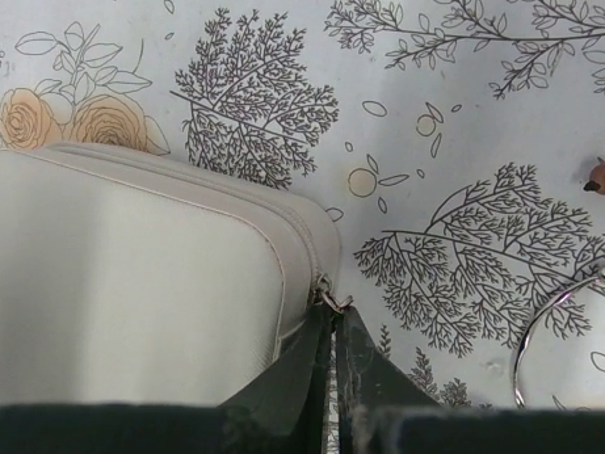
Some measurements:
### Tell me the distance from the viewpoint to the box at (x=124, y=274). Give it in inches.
Estimated at 5.3 in.

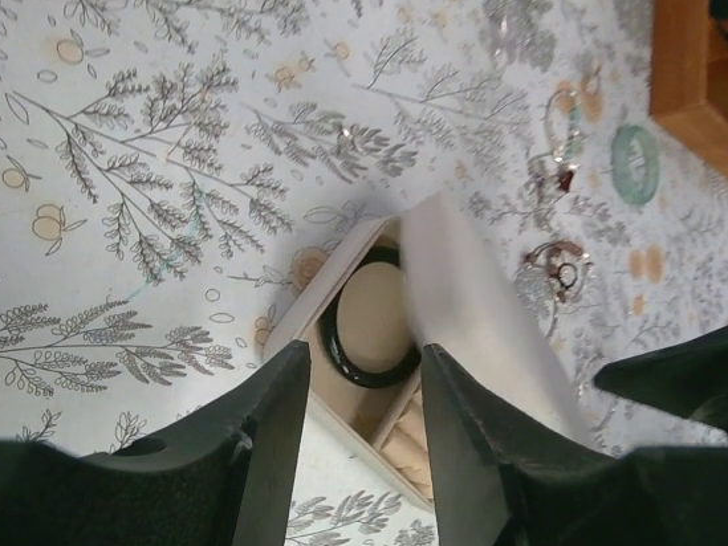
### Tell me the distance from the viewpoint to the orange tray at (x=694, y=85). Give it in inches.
Estimated at 19.1 in.

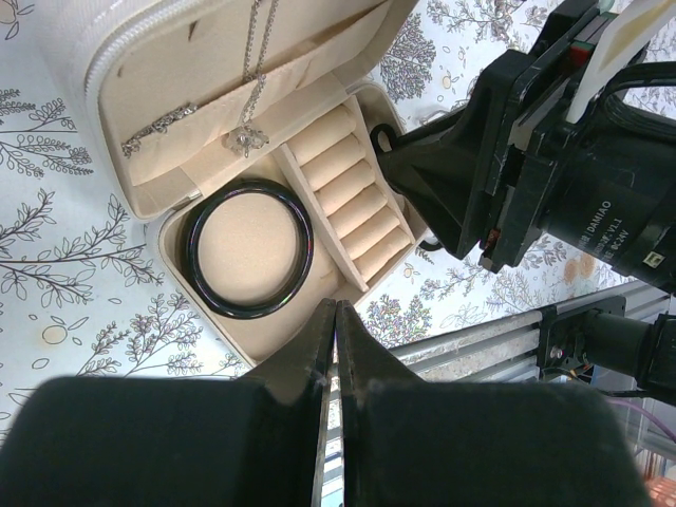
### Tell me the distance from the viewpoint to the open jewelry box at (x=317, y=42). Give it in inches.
Estimated at 7.0 in.

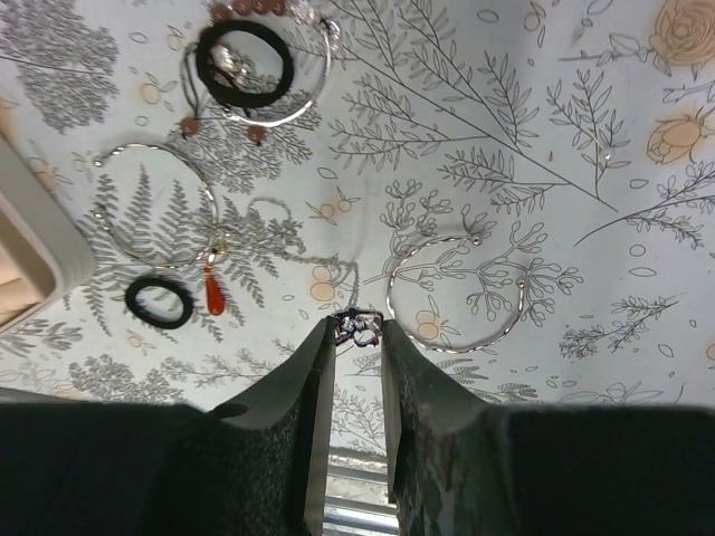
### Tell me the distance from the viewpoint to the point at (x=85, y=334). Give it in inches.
Estimated at 10.4 in.

